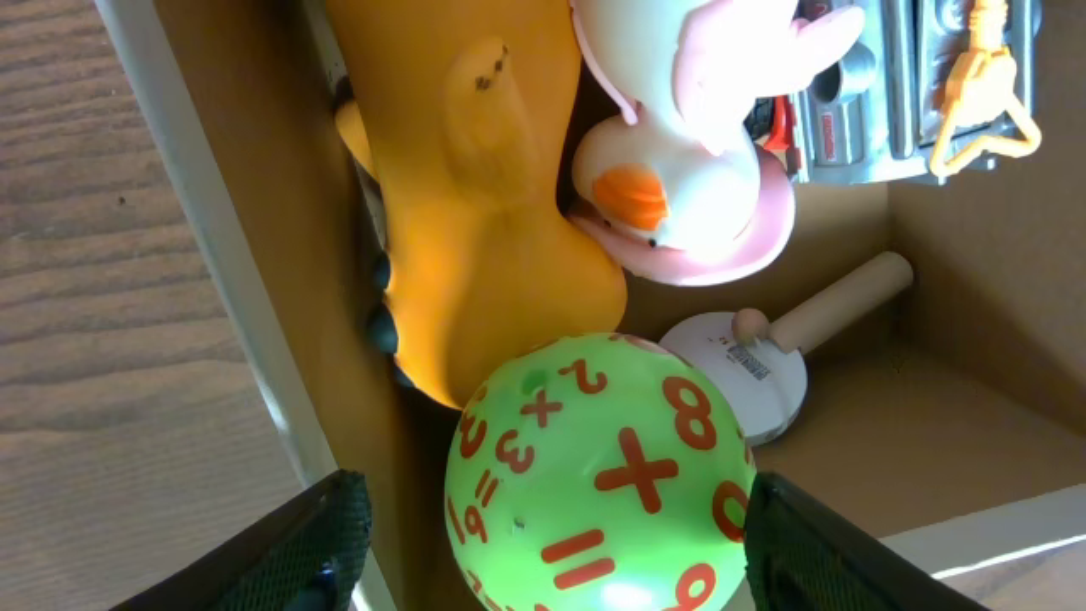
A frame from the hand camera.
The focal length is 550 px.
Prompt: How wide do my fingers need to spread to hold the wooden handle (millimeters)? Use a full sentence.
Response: To grasp the wooden handle, the gripper must open about 14 millimetres.

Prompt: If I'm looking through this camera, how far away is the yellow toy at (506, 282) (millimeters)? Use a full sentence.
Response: Seen from the camera, the yellow toy at (506, 282) lies at a depth of 132 millimetres.

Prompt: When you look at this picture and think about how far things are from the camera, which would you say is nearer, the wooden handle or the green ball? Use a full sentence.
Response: Of the wooden handle and the green ball, the shallower in depth is the green ball.

